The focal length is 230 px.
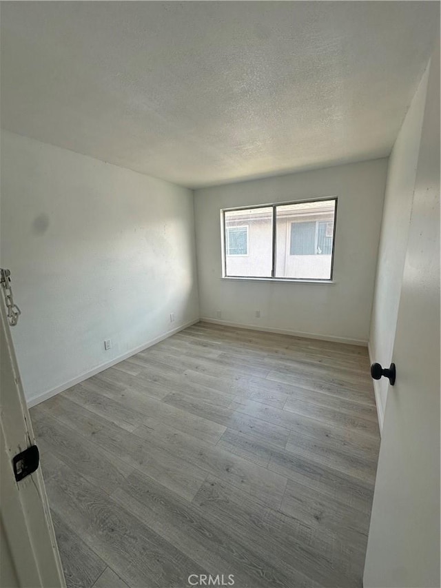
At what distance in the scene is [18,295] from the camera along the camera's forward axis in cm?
209

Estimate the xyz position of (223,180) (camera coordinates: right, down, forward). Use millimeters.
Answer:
(48, -1767, 3578)

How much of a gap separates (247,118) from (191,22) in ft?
2.87

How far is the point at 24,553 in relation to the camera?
0.49 m

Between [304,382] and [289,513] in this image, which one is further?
[304,382]

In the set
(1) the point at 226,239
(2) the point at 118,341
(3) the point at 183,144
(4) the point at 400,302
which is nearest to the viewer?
(4) the point at 400,302

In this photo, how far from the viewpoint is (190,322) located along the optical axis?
4383 mm

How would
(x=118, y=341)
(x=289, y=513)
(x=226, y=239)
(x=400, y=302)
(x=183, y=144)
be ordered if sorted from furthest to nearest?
(x=226, y=239) → (x=118, y=341) → (x=183, y=144) → (x=289, y=513) → (x=400, y=302)

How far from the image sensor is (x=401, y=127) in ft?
6.56

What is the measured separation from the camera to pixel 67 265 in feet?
7.97

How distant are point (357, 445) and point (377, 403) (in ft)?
1.76

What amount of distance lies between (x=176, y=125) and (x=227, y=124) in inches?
16.7

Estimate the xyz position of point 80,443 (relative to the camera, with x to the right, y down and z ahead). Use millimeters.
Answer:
(-1089, 1161, 1777)

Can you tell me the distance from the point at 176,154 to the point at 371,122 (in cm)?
185

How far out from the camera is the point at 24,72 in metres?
1.31

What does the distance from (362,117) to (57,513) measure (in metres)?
3.44

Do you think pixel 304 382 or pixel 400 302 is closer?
pixel 400 302

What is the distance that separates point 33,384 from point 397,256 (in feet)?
11.3

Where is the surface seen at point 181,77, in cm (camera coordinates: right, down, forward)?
(-23, -130, 137)

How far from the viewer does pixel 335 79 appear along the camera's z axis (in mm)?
1409

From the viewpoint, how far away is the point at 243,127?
195 cm

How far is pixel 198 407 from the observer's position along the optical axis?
7.04 feet

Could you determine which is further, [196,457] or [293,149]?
[293,149]
